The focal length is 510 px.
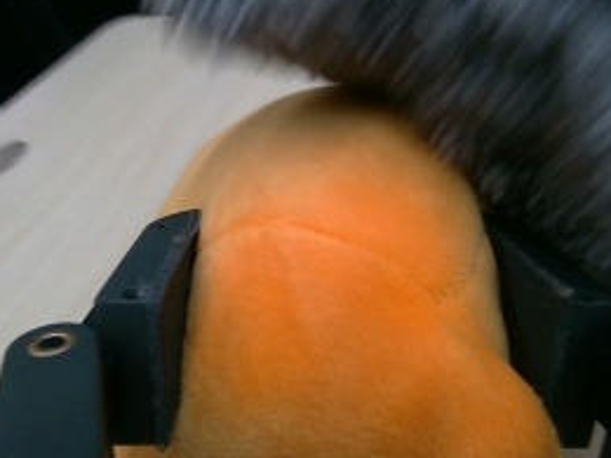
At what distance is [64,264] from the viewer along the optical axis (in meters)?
0.290

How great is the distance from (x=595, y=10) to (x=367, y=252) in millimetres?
56

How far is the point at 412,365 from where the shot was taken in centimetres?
7.1

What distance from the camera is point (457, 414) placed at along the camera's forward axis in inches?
2.71

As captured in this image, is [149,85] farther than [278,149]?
Yes

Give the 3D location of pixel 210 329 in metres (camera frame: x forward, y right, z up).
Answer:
(0.080, -0.015, -0.016)

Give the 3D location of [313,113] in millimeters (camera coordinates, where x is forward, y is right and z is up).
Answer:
(96, 1, 22)

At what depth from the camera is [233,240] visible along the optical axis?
0.274 ft

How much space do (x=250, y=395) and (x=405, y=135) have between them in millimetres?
52

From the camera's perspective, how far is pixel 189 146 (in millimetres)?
340

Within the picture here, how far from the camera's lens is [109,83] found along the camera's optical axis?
1.498ft

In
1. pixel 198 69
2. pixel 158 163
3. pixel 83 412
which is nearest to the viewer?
pixel 83 412

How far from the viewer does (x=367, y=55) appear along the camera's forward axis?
98 mm

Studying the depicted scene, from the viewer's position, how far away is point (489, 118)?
0.100 meters

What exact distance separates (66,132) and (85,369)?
1.311 ft

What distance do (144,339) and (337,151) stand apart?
44mm

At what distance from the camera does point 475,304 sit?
82 mm

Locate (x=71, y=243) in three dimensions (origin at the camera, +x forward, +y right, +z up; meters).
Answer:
(0.302, -0.141, -0.008)

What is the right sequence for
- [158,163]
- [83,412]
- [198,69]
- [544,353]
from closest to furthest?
[83,412] < [544,353] < [158,163] < [198,69]

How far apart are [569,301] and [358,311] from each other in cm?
2.9

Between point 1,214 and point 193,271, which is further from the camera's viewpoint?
point 1,214

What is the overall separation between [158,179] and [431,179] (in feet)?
0.862
